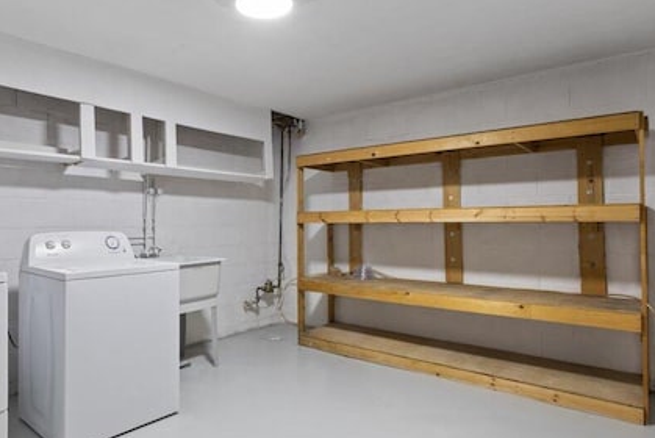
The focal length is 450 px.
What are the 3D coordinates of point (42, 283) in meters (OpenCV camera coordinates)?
(-1.46, 0.33, 2.14)

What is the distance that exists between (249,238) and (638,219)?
118 inches

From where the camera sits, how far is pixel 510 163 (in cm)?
352

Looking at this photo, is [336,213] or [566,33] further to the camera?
[336,213]

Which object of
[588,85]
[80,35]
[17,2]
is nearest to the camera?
[17,2]

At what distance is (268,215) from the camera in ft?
15.1

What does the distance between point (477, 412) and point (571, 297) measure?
1.00 meters

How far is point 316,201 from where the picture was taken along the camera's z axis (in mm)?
4485

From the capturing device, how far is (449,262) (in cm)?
374

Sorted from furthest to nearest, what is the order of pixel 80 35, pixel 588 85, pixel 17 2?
pixel 588 85
pixel 80 35
pixel 17 2

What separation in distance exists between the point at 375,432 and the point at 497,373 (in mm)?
1106

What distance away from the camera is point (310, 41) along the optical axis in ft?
8.73

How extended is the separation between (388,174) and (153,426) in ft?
8.99

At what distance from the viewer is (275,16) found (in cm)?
217

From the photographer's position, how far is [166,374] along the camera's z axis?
2.43 m

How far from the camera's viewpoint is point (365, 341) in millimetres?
3726

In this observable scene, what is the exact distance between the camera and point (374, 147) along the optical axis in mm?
3523

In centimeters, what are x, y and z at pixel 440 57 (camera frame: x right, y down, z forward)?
(70, -103, 301)

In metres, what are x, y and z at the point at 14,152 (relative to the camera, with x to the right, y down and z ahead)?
(-1.76, -0.38, 2.33)

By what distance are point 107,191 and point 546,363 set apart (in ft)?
10.9

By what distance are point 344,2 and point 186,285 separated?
6.56 ft

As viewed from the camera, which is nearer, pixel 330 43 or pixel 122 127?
pixel 330 43

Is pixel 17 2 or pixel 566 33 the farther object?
pixel 566 33
